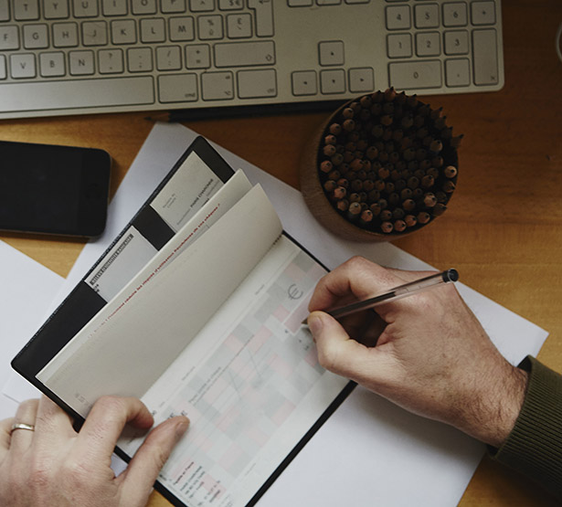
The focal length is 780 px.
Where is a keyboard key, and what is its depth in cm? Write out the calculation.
Position in the image: (244, 54)
Endpoints: (215, 55), (274, 52)
Apparent size = √((274 - 215)² + (55 - 52)²) = 59 px
Physical size ≈ 4.0 cm
Distance = focal length × physical size / apparent size = 780 × 4.0 / 59 = 52.9 cm
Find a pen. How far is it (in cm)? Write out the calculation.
Position in the image: (396, 292)
Endpoints: (302, 322), (458, 274)
Apparent size = √((458 - 302)² + (322 - 274)²) = 163 px
Physical size ≈ 9.6 cm
Distance = focal length × physical size / apparent size = 780 × 9.6 / 163 = 45.9 cm
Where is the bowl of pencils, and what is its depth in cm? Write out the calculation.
Position in the image: (380, 167)
Endpoints: (309, 207), (450, 127)
Apparent size = √((450 - 309)² + (207 - 127)²) = 162 px
Physical size ≈ 10.2 cm
Distance = focal length × physical size / apparent size = 780 × 10.2 / 162 = 49.1 cm
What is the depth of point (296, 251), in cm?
54.1
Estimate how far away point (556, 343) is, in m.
0.547
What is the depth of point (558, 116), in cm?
55.0
